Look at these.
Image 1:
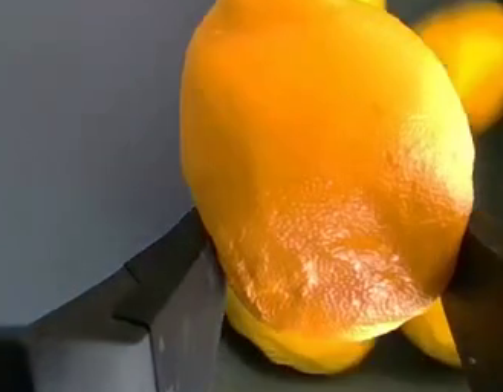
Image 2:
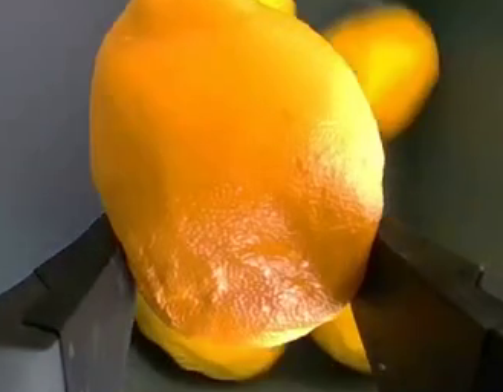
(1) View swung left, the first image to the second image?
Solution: No
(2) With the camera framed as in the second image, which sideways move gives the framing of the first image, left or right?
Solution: Left
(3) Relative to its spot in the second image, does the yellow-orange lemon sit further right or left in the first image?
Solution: Right
